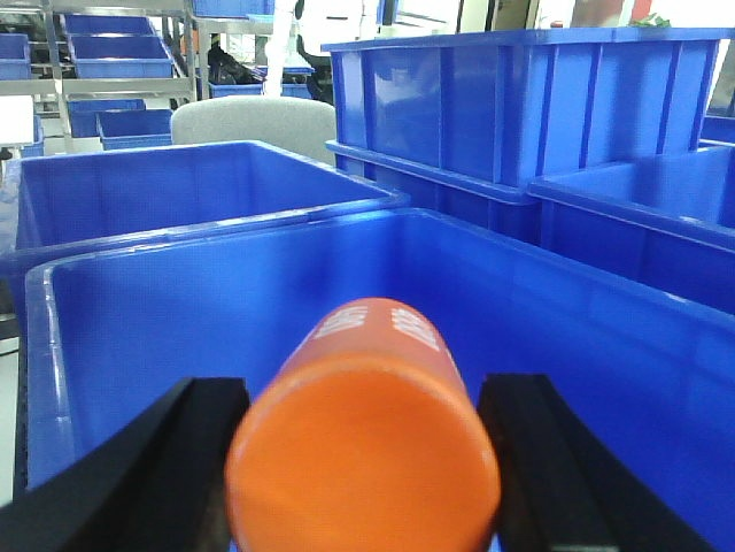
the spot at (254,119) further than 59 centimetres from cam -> yep
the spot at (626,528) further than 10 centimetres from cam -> nope
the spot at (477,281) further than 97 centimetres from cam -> nope
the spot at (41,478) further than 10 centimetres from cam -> yep
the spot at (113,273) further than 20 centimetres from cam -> yep
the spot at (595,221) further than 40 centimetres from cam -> yep
